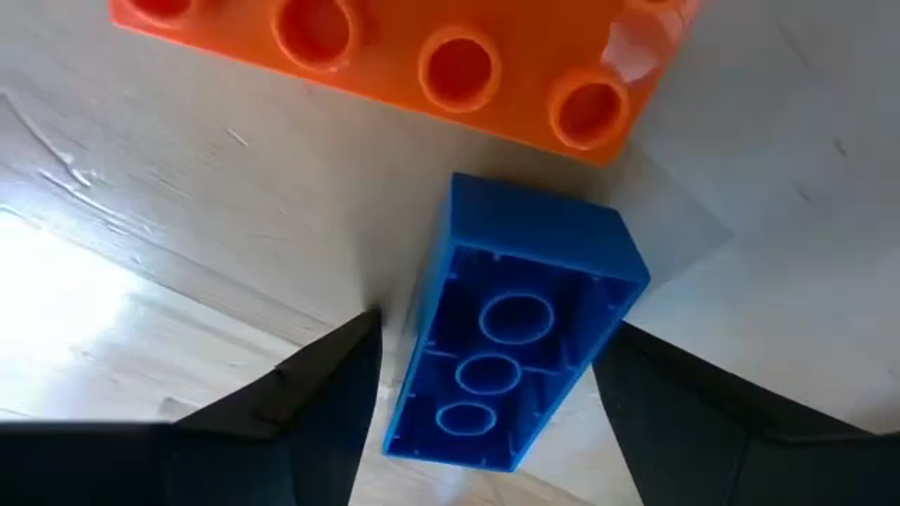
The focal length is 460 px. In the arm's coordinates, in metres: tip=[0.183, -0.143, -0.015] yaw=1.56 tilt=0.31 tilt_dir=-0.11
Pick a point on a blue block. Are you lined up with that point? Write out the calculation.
Blue block: pixel (513, 331)
Going straight down, the gripper lands at: (495, 336)
Error right in the picture: about 0.001 m
Error up in the picture: about 0.021 m
Picture right, in the arm's axes = (cos(yaw), sin(yaw)) = (cos(1.56), sin(1.56)) = (0.011, 1.000)
Picture up, in the arm's axes = (-sin(yaw), cos(yaw)) = (-1.000, 0.011)
Move = error right * picture right + error up * picture up = 0.001 * (0.011, 1.000) + 0.021 * (-1.000, 0.011) = (-0.021, 0.001) m
Goal = tip + move = (0.183, -0.143) + (-0.021, 0.001) = (0.162, -0.142) m
Distance to move = sqrt((-0.021)^2 + 0.001^2) = 0.021 m
Lined up (within 0.02 m)? 0.021 >= 0.02, so no
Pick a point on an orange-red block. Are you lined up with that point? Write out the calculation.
Orange-red block: pixel (408, 51)
Going straight down, the gripper lands at: (495, 336)
Error right in the picture: about -0.015 m
Error up in the picture: about 0.069 m
Picture right, in the arm's axes = (cos(yaw), sin(yaw)) = (cos(1.56), sin(1.56)) = (0.011, 1.000)
Picture up, in the arm's axes = (-sin(yaw), cos(yaw)) = (-1.000, 0.011)
Move = error right * picture right + error up * picture up = -0.015 * (0.011, 1.000) + 0.069 * (-1.000, 0.011) = (-0.069, -0.014) m
Goal = tip + move = (0.183, -0.143) + (-0.069, -0.014) = (0.114, -0.157) m
Distance to move = sqrt((-0.069)^2 + (-0.014)^2) = 0.070 m
Lined up (within 0.02 m)? 0.070 >= 0.02, so no
